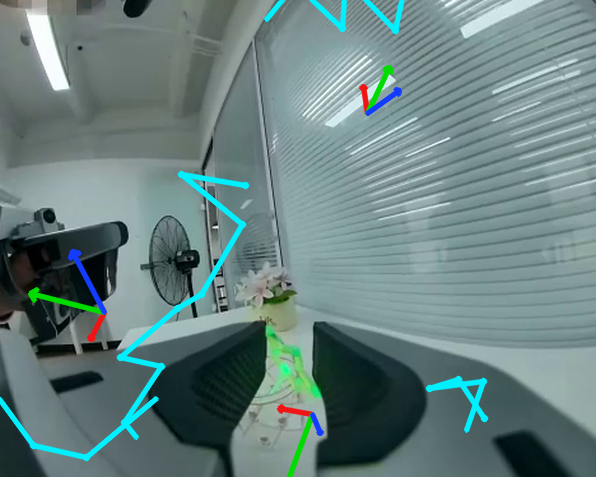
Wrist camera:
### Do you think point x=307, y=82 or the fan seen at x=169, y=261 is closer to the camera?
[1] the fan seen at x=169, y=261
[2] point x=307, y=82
2

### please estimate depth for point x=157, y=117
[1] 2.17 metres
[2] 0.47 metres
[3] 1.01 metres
1

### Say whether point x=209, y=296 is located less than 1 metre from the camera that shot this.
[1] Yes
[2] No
2

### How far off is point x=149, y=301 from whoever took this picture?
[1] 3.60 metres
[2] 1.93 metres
2

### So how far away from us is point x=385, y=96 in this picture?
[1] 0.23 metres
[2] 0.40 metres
2

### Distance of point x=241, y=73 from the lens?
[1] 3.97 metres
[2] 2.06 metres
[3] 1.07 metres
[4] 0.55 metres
3

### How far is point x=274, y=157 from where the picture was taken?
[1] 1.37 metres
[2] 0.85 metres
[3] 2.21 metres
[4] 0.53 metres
2

